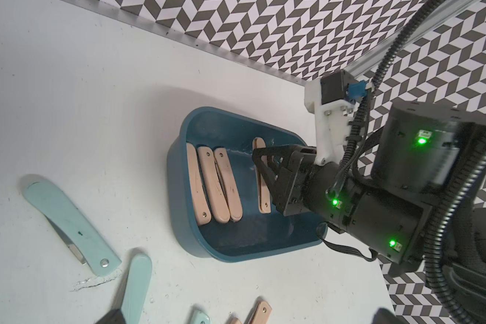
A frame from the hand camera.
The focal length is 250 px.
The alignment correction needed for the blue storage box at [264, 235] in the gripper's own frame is 4.2 centimetres right and 16.6 centimetres down.
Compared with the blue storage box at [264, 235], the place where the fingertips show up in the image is lower.
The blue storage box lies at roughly 38.6 centimetres from the camera.
